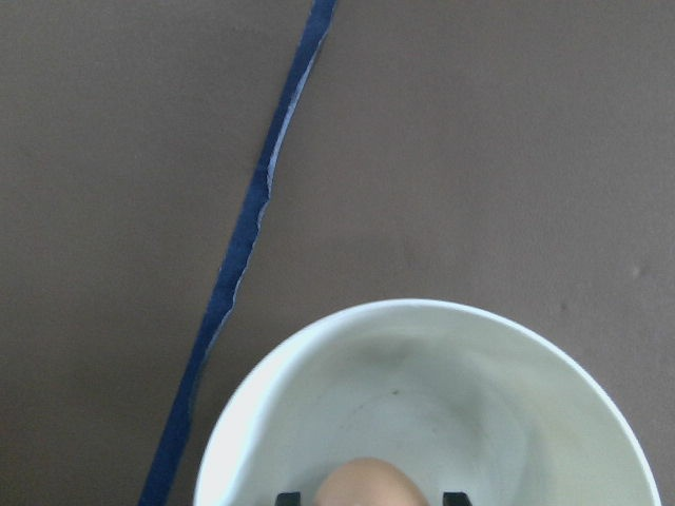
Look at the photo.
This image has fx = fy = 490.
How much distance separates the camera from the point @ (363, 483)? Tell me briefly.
About 163 millimetres from the camera.

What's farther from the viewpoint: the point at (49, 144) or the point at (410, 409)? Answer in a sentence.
It would be the point at (49, 144).

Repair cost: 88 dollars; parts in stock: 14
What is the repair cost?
88 dollars

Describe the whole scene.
A round white bowl sits on a plain grey-brown surface, partly cut off by the bottom of the frame. Inside it is a smooth, rounded, pale orange-brown object, with a dark gripper tip on either side. A dark blue strip with an uneven edge runs diagonally across the surface to the left of the bowl.

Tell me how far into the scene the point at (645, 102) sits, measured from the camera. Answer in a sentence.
That's 182 millimetres.

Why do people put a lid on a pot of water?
A lid traps heat, so the water boils faster.

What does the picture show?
It shows a white bowl on a grey-brown surface, with a smooth, rounded, pale orange-brown object inside it near two dark gripper tips.

